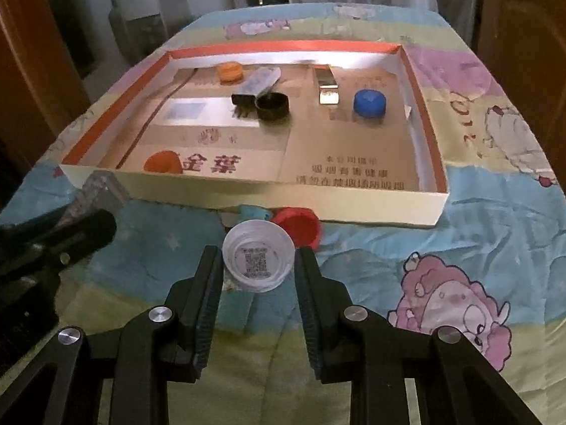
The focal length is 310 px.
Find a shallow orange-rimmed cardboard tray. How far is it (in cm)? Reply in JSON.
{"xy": [415, 201], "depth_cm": 16.1}
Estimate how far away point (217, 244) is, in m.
0.192
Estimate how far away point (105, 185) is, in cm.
14.7
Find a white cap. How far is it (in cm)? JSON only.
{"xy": [256, 251], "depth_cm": 12.7}
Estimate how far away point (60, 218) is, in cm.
13.7
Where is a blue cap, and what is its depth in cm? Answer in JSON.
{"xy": [367, 103], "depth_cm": 25.4}
